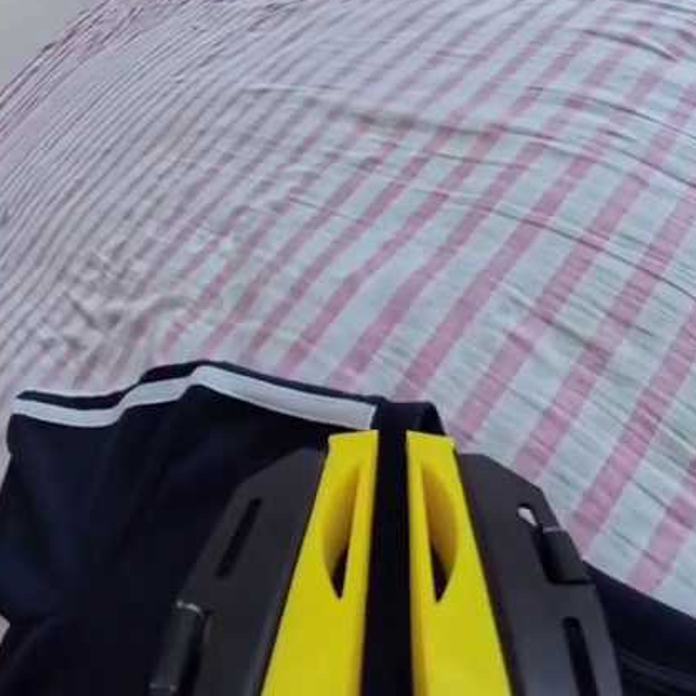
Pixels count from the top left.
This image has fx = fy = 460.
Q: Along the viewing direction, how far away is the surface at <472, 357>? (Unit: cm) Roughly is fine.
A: 29
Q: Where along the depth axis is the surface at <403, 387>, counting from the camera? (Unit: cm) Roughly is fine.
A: 29
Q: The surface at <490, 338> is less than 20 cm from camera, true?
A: nope
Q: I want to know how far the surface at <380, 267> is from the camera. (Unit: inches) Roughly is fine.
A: 14
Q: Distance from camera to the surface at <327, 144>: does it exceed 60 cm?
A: nope
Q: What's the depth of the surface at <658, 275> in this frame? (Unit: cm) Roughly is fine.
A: 27
